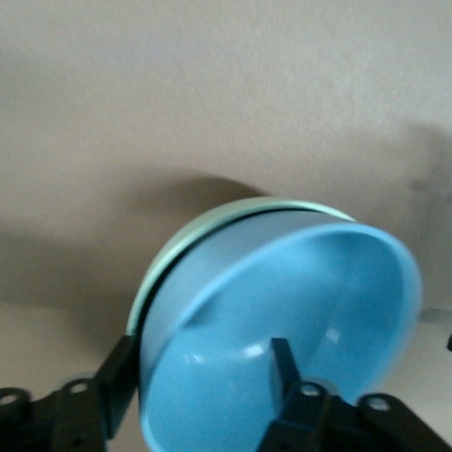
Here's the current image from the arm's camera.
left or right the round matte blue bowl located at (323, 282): Right
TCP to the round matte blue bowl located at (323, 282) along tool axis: 1.4 in
